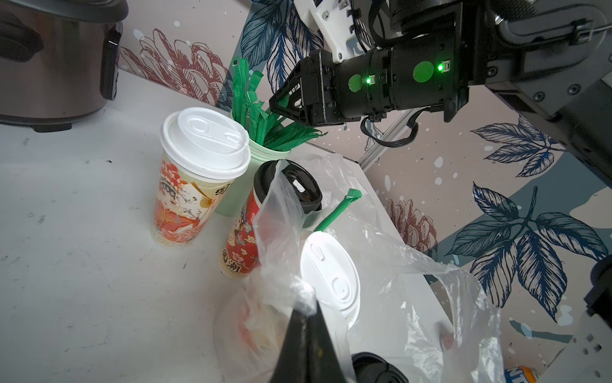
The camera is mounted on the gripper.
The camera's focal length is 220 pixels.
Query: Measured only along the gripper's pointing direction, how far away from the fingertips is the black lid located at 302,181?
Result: About 0.175 meters.
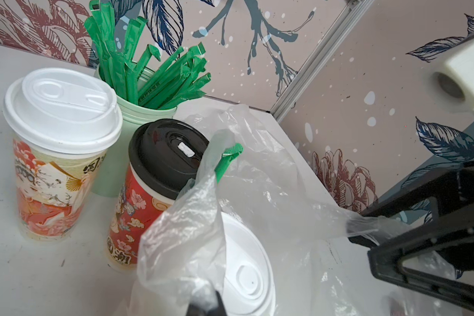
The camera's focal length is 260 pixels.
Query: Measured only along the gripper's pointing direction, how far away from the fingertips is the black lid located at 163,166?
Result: About 0.123 meters.
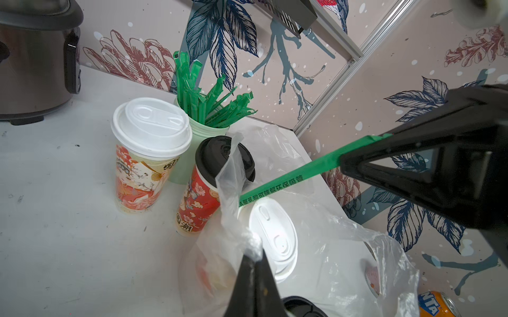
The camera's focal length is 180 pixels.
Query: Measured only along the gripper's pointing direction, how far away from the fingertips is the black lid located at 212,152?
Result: About 0.144 meters.
